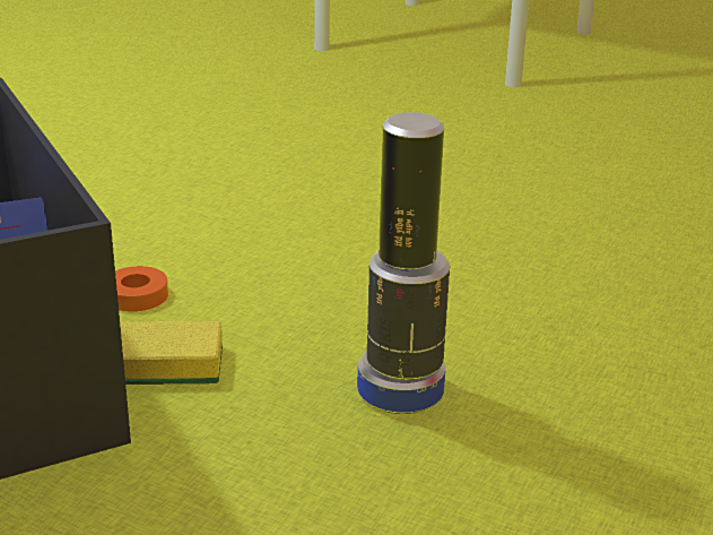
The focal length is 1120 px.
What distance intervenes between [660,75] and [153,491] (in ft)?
4.474

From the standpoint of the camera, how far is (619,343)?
1.179 meters

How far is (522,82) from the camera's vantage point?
6.348 feet

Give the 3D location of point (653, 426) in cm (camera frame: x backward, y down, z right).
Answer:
(-104.8, 15.0, 28.0)

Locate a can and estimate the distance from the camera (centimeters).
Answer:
(407,319), 101.1 centimeters

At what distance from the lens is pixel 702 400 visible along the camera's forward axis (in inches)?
42.81

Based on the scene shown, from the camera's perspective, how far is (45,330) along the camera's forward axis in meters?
0.923

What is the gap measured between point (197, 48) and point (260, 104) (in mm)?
327

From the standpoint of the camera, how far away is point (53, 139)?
1652 mm

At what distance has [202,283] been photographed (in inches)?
50.26

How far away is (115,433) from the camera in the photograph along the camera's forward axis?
999 millimetres

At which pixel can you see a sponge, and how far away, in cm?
[172,352], 108.9 cm

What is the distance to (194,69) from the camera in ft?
6.410

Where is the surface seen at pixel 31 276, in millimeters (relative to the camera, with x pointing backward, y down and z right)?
(-896, 7, -259)
